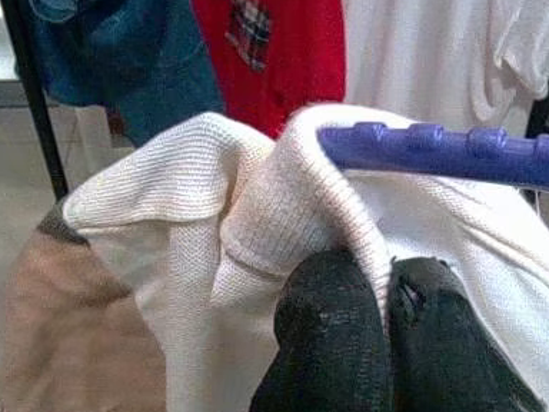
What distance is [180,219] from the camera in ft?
0.38

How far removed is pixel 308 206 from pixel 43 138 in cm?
83.3

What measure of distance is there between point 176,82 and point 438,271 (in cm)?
69.8

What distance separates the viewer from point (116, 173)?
0.435 feet

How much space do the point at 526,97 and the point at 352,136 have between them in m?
0.76

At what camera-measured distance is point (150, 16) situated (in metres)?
0.69

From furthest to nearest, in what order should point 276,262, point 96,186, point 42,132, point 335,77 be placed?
point 42,132 → point 335,77 → point 96,186 → point 276,262

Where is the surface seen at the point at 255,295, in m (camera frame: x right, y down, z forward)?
(-0.003, 0.016, 0.105)

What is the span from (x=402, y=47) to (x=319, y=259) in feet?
2.68

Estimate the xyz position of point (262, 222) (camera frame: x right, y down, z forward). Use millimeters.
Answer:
(-2, 3, 97)

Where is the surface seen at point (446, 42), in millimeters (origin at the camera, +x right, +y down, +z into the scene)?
(239, -227, 796)

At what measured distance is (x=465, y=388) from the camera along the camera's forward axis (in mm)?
60

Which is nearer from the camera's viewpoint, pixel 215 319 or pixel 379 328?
pixel 379 328

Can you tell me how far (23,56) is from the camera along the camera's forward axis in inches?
30.36

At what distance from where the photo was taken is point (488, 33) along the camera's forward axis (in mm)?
756

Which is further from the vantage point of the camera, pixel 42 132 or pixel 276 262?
pixel 42 132

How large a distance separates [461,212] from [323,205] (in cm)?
3.7

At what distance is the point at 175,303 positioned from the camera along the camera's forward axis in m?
0.12

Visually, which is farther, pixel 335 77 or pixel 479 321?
pixel 335 77

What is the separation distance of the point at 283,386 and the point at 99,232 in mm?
85

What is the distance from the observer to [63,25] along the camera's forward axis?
0.71 m

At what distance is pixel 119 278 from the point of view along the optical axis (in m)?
0.15

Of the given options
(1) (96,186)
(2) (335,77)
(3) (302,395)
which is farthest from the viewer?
(2) (335,77)
